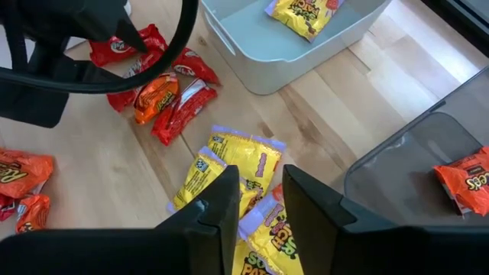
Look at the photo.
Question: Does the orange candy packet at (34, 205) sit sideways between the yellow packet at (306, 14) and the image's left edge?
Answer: yes

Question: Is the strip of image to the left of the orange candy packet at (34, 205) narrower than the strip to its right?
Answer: yes

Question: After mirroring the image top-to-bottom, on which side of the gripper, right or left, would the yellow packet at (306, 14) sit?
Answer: right

